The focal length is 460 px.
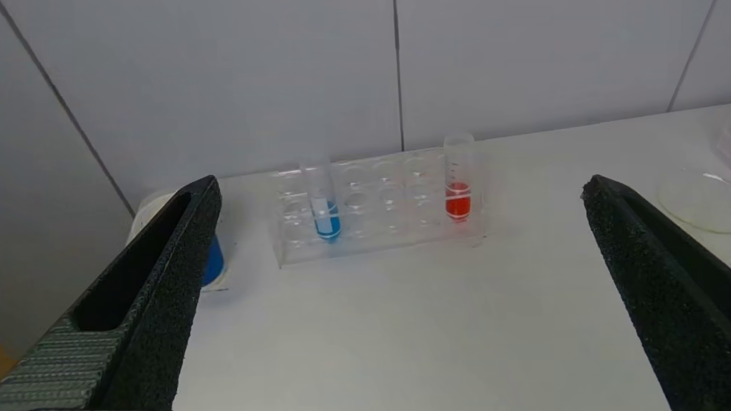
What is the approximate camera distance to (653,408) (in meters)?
0.387

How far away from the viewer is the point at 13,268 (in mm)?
800

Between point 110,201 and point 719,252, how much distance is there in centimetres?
79.9

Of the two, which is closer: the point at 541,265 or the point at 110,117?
the point at 541,265

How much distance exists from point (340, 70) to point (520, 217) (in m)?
0.281

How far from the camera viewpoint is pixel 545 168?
1.979 feet

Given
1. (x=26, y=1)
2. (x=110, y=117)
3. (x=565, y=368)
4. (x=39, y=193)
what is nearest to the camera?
(x=565, y=368)

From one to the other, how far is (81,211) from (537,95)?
70.0 centimetres

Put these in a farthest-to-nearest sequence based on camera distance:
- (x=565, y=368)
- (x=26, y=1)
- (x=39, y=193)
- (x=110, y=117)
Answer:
1. (x=39, y=193)
2. (x=110, y=117)
3. (x=26, y=1)
4. (x=565, y=368)

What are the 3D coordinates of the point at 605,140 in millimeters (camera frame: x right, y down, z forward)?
(329, -88, 628)

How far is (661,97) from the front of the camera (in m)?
0.651

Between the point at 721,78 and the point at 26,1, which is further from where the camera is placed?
the point at 721,78

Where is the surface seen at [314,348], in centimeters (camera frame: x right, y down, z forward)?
(-5.0, 14.1, 45.8)

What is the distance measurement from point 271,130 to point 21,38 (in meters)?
0.295

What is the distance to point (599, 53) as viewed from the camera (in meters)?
0.592

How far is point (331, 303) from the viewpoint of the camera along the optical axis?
0.493 m

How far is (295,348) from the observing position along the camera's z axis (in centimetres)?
46.1

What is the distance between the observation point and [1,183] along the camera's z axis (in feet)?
2.167

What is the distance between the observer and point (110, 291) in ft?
0.274

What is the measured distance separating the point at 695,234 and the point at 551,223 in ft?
0.496

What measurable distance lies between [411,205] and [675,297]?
48.4cm

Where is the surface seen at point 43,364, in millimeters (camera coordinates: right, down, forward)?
(-48, 24, 69)

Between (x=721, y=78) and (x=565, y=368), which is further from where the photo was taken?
(x=721, y=78)
